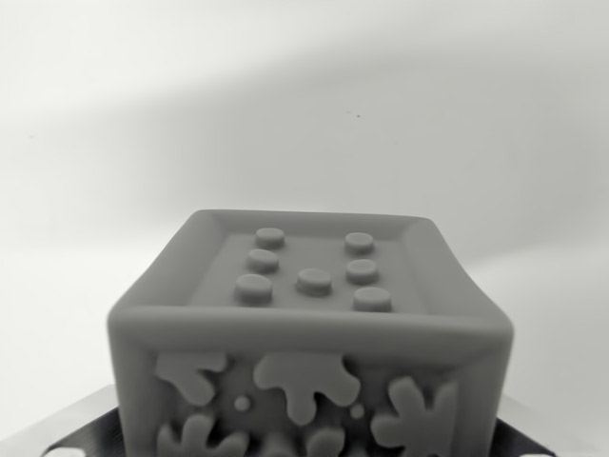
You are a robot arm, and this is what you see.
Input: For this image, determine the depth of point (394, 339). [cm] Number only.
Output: 6.9
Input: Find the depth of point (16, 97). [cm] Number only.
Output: 16.3
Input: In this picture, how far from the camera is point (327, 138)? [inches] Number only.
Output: 6.5
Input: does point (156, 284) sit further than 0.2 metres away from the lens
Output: no
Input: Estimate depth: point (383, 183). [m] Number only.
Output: 0.169
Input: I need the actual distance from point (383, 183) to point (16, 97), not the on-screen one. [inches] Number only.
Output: 5.0
